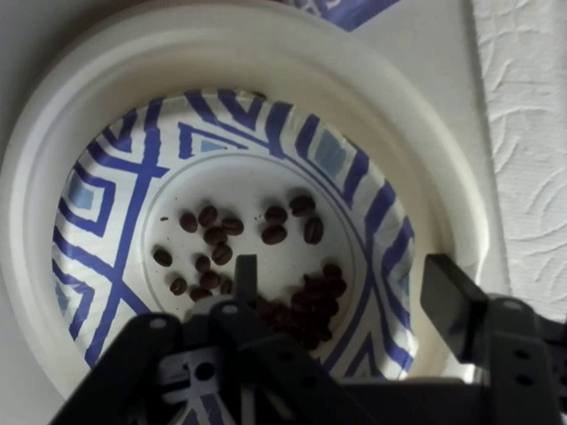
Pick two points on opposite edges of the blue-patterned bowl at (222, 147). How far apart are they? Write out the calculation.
True size ≈ 15.5 cm
Edges: (55, 223), (412, 239)
Size in the image = √((412 − 55)² + (239 − 223)²) = 357 px
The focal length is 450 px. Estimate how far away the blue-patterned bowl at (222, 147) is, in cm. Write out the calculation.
Depth = focal length × true size / size in the image = 450 × 15.5 / 357 = 19.5 cm
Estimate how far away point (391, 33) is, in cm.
16.4
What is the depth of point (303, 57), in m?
0.169
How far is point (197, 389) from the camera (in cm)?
11.7
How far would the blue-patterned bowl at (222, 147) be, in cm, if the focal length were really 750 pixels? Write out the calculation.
Depth = focal length × true size / size in the image = 750 × 15.5 / 357 = 32.6 cm
